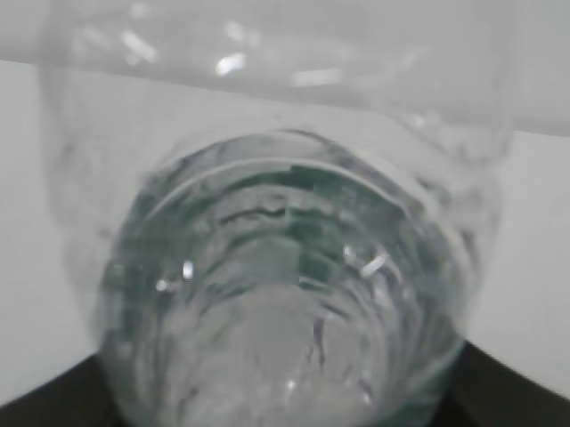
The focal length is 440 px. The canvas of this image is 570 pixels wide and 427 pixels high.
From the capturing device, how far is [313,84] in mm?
376

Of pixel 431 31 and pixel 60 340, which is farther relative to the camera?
pixel 431 31

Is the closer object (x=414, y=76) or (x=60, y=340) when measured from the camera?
(x=60, y=340)

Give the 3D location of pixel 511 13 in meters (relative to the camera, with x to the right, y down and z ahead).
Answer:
(0.147, -0.120, 0.288)

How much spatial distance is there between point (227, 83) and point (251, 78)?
25 mm

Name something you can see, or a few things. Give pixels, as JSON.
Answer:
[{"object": "water", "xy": [277, 294]}, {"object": "bottle", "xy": [285, 268]}]

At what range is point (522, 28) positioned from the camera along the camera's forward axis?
0.29m

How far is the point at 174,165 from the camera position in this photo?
0.30 m

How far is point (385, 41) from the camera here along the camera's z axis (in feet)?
1.11

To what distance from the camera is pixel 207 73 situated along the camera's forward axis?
0.41 m

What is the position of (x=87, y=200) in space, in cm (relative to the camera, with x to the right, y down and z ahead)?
(-12.4, 0.2, 27.4)

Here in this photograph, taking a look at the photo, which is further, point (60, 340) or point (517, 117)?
point (517, 117)

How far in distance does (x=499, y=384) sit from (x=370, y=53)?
31.4cm

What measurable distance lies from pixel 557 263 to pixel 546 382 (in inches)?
2.73

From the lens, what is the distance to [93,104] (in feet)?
1.29

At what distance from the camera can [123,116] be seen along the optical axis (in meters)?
0.37

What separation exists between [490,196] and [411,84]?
0.13m

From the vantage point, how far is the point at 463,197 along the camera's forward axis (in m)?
0.26
